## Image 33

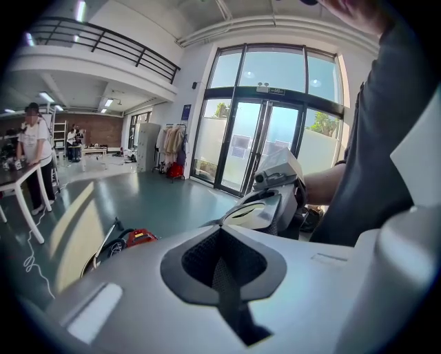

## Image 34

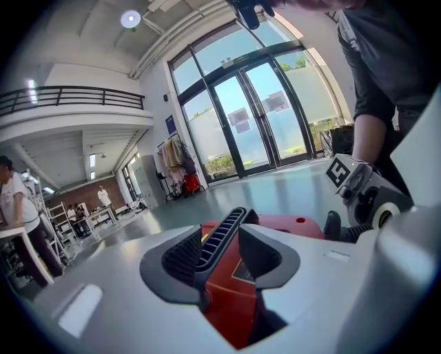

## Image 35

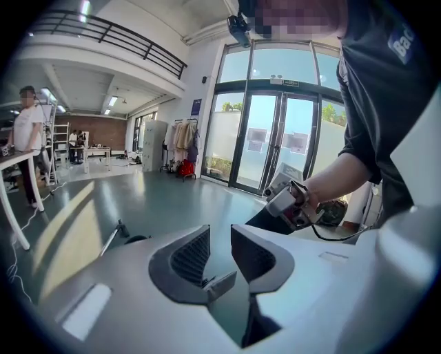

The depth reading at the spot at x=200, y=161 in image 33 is 2.99 m.
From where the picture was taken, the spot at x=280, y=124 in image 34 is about 1.84 m away.
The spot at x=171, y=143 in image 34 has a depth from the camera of 2.15 m.
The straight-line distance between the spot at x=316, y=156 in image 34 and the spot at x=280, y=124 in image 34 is 1.01 m.
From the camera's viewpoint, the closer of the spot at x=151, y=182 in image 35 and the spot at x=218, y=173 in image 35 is the spot at x=151, y=182 in image 35.
